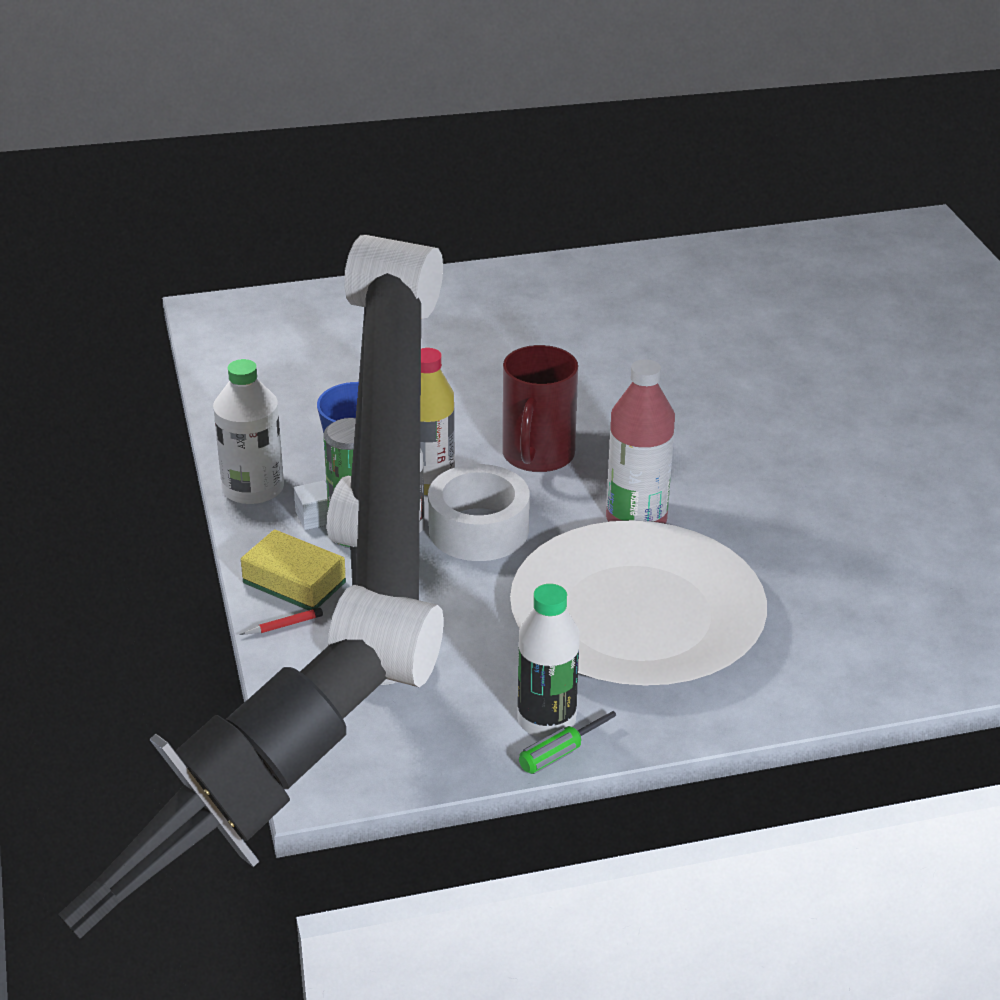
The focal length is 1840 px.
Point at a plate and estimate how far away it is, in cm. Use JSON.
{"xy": [648, 600], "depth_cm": 185.5}
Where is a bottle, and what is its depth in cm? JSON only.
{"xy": [248, 437], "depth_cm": 193.6}
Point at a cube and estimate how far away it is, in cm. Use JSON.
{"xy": [311, 504], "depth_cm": 193.3}
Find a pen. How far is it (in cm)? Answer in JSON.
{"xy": [285, 621], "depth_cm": 182.0}
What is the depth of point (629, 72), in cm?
480.0
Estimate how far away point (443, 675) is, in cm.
176.9
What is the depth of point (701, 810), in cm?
280.2
